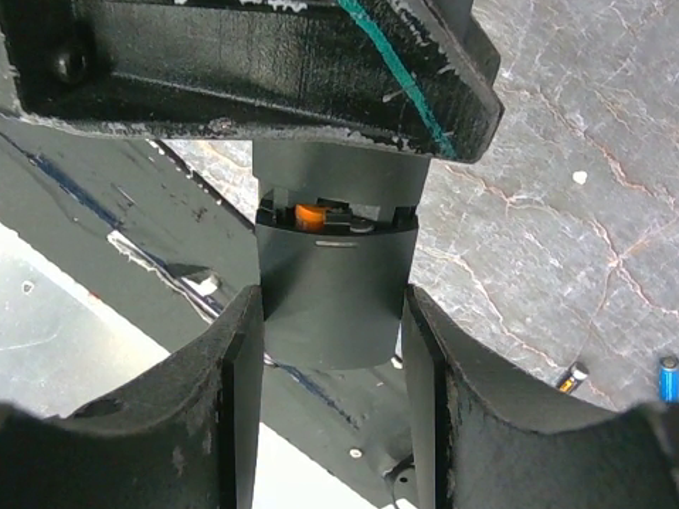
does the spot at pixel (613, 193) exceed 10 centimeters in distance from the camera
yep
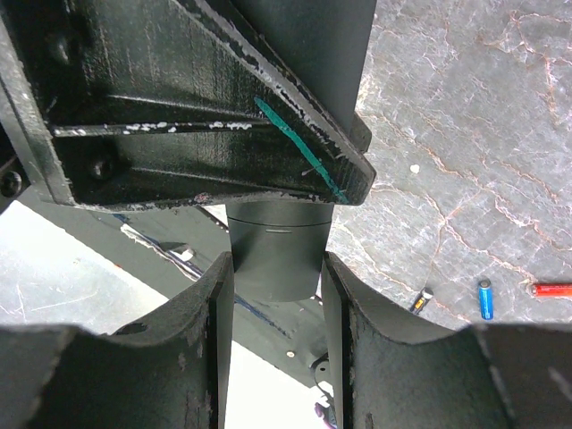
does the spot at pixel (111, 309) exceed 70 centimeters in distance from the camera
nope
